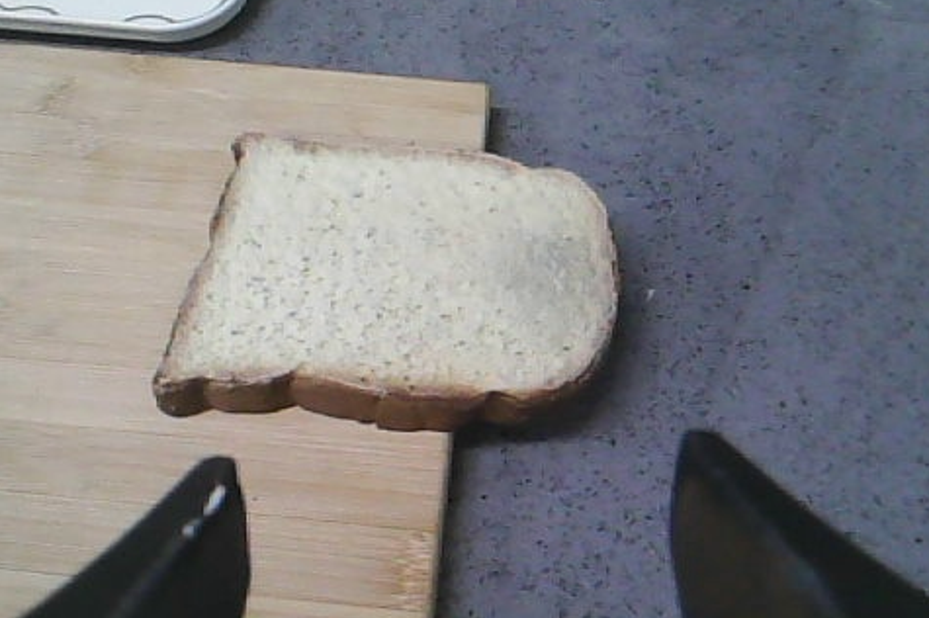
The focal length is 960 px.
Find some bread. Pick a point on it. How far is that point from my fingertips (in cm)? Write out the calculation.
Where the fingertips would meet: pixel (472, 517), depth ≈ 11.7 cm
Bread: pixel (396, 286), depth ≈ 30.9 cm
Forward = object depth - fingertip depth = 30.9 - 11.7 = 19.2 cm
Right of the fingertips ≈ -2.0 cm
Down from the fingertips ≈ -2.1 cm
Distance = √(forward² + right² + down²) = √(19.2² + (-2.0)² + (-2.1)²) = 19.4 cm
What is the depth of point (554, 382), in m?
0.29
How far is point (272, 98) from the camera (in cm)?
39.1
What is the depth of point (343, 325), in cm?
29.9
